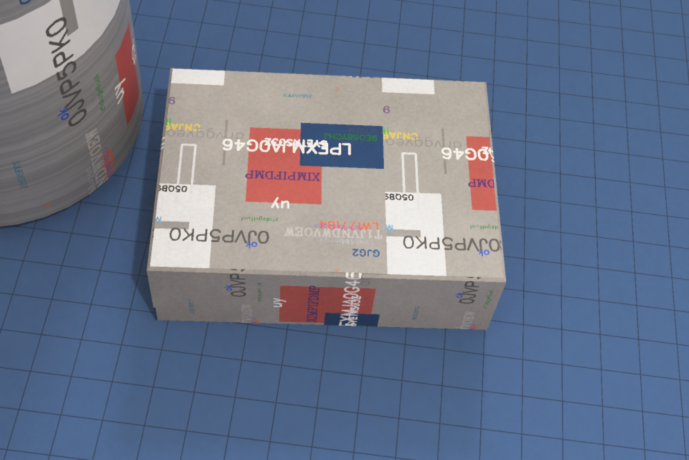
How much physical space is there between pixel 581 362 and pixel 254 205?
0.10 metres

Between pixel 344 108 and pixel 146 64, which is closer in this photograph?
pixel 344 108

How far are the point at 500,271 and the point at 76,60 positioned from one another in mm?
114

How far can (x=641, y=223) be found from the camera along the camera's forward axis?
0.980 feet

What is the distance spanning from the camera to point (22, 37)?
226 millimetres

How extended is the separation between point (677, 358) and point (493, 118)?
90mm

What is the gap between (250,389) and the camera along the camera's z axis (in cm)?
26.3

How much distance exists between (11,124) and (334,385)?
102 mm

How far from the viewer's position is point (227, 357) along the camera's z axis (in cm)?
26.7

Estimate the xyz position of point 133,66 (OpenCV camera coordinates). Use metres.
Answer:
(-0.057, -0.044, 0.279)

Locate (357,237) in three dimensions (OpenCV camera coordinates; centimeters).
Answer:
(0.3, 0.2, 25.7)

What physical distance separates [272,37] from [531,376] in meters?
0.14

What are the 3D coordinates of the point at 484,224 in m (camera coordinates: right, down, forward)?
(0.036, -0.001, 0.262)

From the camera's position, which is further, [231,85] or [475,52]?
[475,52]

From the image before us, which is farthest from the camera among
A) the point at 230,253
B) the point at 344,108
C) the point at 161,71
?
the point at 161,71

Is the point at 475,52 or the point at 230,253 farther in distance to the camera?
the point at 475,52

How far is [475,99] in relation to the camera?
284 millimetres

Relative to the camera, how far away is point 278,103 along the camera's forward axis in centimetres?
27.9

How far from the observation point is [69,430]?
0.25 metres

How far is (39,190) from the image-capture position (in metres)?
0.27

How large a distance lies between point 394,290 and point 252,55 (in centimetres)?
10.4

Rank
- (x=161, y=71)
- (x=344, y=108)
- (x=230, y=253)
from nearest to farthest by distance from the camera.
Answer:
(x=230, y=253) → (x=344, y=108) → (x=161, y=71)

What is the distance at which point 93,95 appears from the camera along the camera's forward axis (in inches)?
10.17
